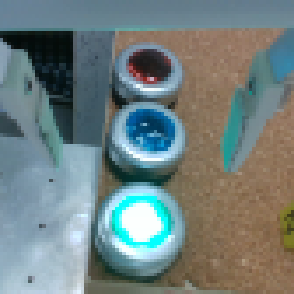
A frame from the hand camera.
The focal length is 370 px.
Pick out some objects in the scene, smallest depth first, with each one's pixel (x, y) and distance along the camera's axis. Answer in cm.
glowing green push button: [145, 222]; 26.7 cm
blue push button: [152, 131]; 30.8 cm
silver metal plate: [47, 211]; 76.5 cm

